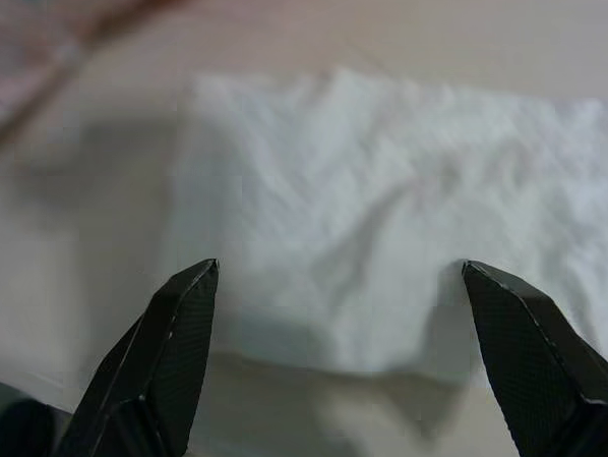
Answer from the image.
farther from lens, pixel <134, 405> or pixel <589, 166>:
pixel <589, 166>
pixel <288, 337> depth (from camera):
108 mm
shallower of pixel <555, 427> and pixel <359, 301>:
pixel <555, 427>
pixel <228, 170> → pixel <274, 247> length:
27 mm
pixel <274, 247> distance from lens:
111 mm
pixel <228, 170> camera depth:
118 mm
spatial distance pixel <589, 166> to pixel <288, 337>:
99 mm
